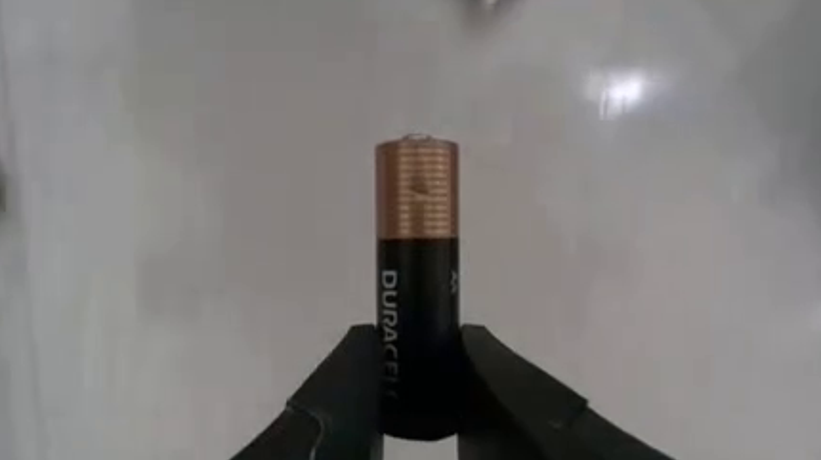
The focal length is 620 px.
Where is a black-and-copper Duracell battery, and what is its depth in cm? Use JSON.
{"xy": [419, 289], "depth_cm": 9.2}
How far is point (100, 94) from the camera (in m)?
0.230
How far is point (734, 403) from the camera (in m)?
0.203
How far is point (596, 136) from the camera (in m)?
0.255
